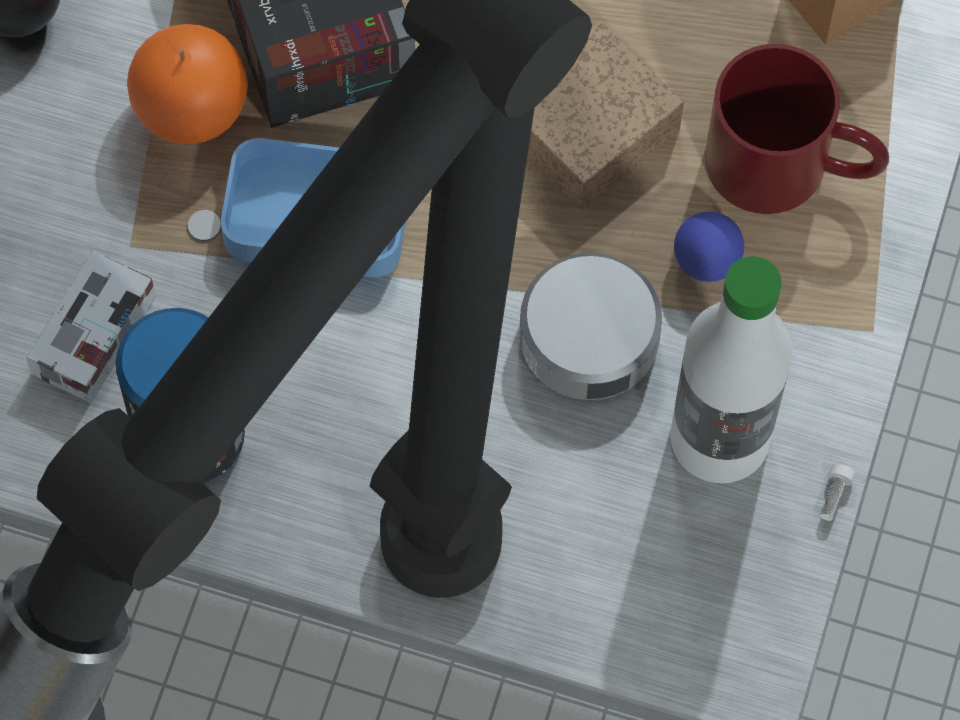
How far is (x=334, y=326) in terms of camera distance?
193.7cm

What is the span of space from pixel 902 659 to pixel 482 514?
0.907 meters

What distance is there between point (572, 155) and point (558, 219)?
0.153 ft

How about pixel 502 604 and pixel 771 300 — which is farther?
pixel 502 604

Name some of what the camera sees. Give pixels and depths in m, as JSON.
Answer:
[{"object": "bottle", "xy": [733, 377], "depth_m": 1.761}, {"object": "mug", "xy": [780, 130], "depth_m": 1.985}]

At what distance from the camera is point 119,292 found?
191.5cm

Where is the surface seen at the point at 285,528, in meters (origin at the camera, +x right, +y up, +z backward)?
(-0.115, -0.100, -1.888)

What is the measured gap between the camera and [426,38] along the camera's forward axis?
4.403 ft

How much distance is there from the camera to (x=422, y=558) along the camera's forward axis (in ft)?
6.051

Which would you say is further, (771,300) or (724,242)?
(724,242)

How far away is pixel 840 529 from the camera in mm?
1890

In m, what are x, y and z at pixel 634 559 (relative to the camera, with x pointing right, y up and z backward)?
(0.091, -0.118, -1.882)

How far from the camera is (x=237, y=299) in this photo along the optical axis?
136.0 cm

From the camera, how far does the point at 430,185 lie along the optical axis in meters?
1.354

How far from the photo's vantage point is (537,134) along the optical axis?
1.944 meters

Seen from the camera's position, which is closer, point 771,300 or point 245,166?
point 771,300

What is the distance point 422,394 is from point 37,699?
31.8 cm

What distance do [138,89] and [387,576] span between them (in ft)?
1.100
